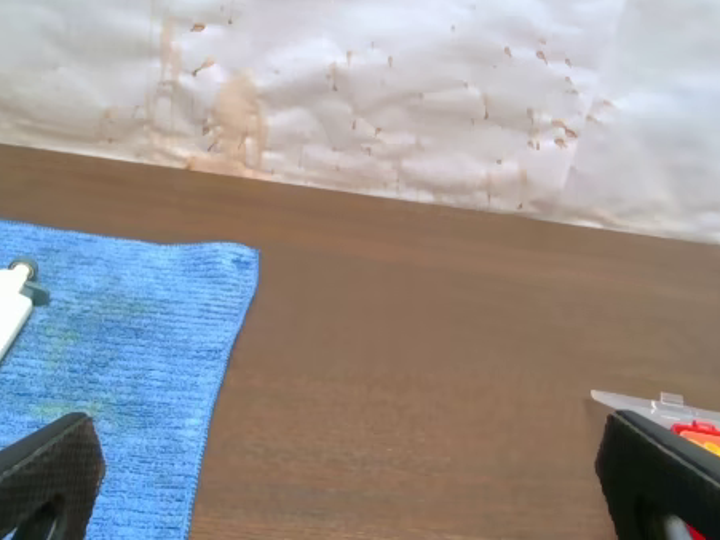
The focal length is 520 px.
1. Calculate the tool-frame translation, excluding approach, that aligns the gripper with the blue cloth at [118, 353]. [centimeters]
It's 15.5 centimeters left and 13.4 centimeters down in the gripper's frame.
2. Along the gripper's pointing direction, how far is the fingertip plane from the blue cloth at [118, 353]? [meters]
0.191 meters in the pointing direction.
